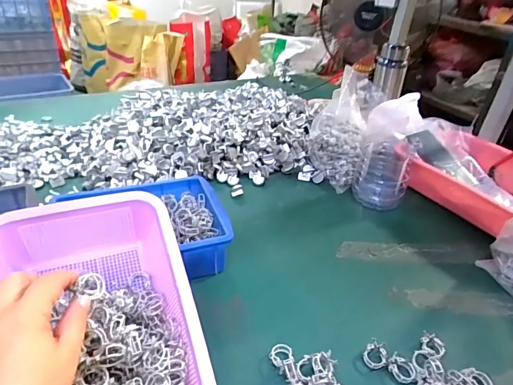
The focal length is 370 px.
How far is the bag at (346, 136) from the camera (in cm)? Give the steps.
Opposite edges: (364, 76), (324, 177)
Actual span ≈ 22.8 cm
Apparent span = sqrt((364 - 324)^2 + (177 - 76)^2) = 109 px
Distance from the camera = focal length * actual span / apparent span = 370 * 22.8 / 109 = 77.4 cm
